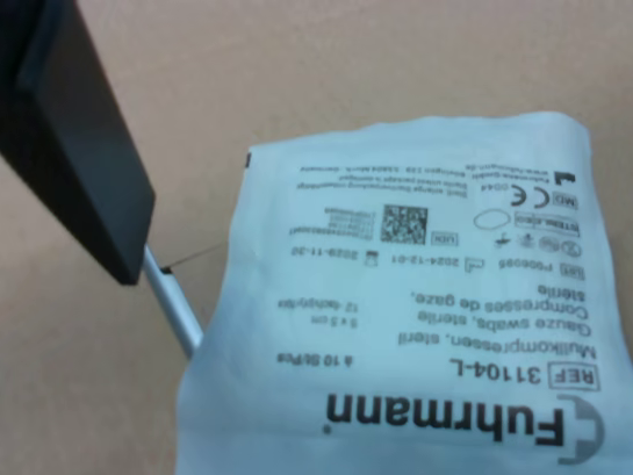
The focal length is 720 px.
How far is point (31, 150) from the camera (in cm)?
8.4
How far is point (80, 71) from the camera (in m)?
0.089
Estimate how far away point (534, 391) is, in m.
0.110
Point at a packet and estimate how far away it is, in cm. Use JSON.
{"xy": [429, 350], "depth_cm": 11.4}
